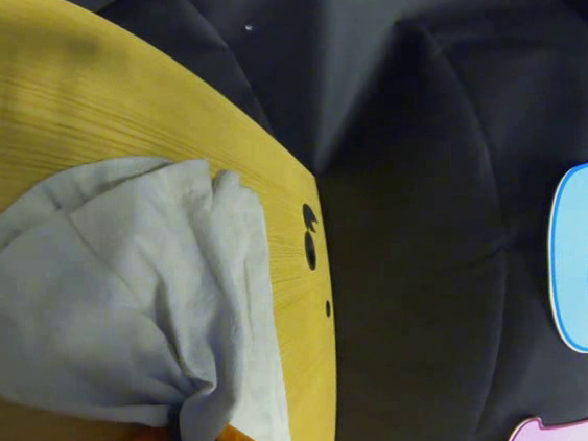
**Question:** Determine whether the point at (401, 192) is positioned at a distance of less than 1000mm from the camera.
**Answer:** yes

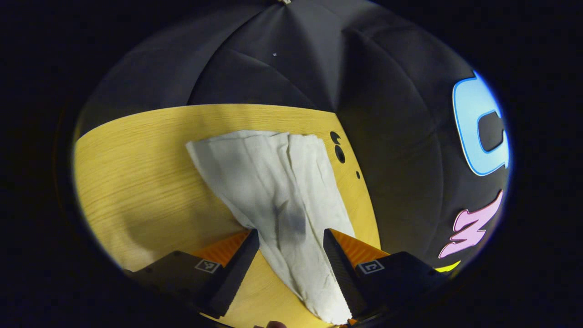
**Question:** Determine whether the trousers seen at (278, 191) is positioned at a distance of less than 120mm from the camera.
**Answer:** no

